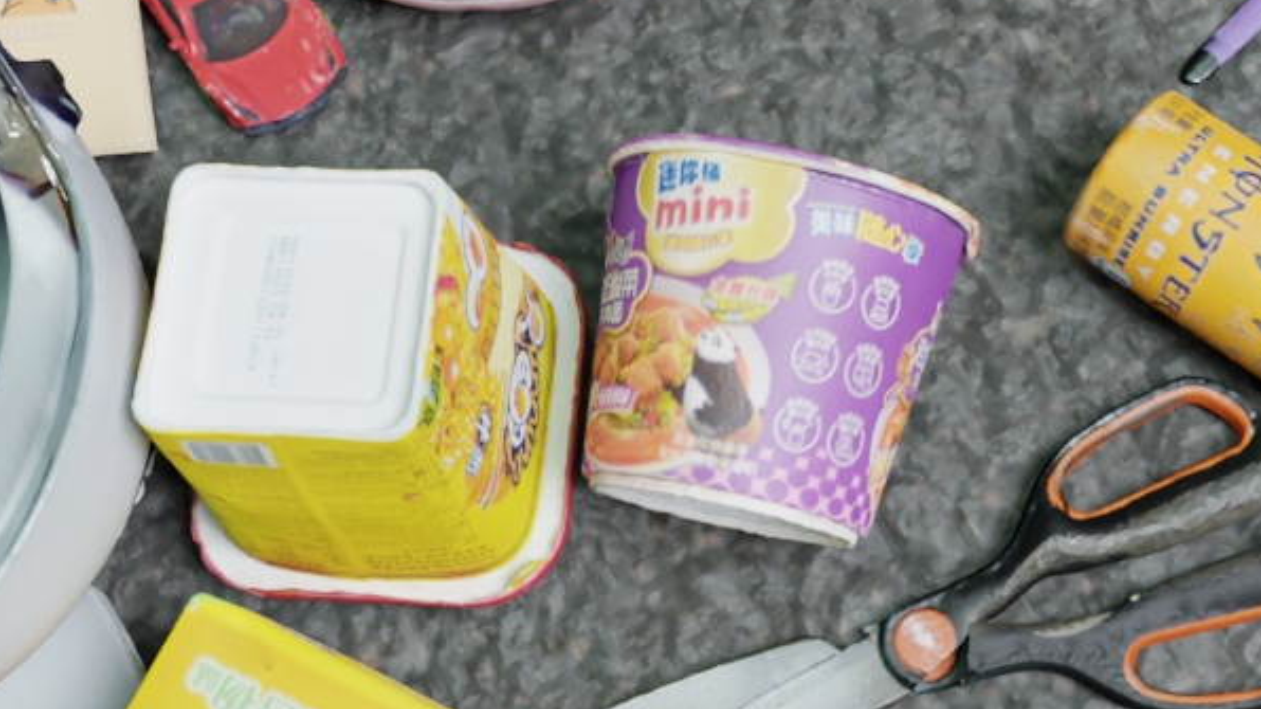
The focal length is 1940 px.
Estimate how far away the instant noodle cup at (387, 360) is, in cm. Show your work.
Edge pixels: (133, 385), (582, 385)
Actual span ≈ 12.8 cm
Span in pixels = 582 - 133 = 449 px
Depth = focal length × actual span / span in pixels = 1940 × 12.8 / 449 = 55.3 cm
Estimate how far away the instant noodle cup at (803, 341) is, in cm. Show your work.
Edge pixels: (806, 153), (720, 526)
Actual span ≈ 11.1 cm
Span in pixels = √((806 - 720)² + (526 - 153)²) = 383 px
Depth = focal length × actual span / span in pixels = 1940 × 11.1 / 383 = 56.2 cm
